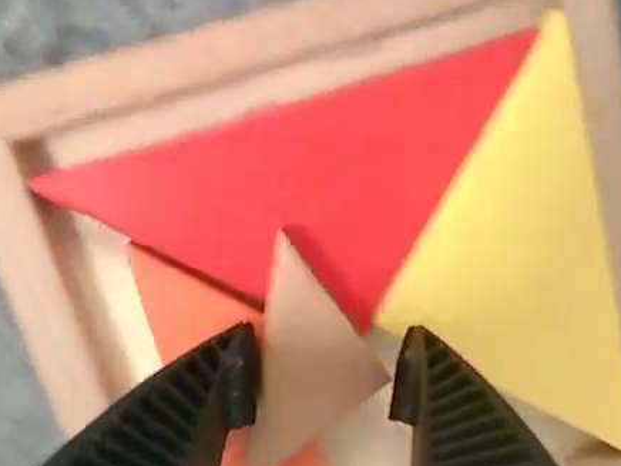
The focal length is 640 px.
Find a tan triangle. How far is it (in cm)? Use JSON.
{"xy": [321, 369], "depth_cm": 12.4}
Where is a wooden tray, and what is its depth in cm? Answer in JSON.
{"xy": [145, 94], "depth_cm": 11.7}
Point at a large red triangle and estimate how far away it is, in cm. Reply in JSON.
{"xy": [345, 167], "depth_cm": 12.2}
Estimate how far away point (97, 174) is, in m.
0.12
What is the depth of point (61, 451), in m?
0.09
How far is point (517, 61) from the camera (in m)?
0.12
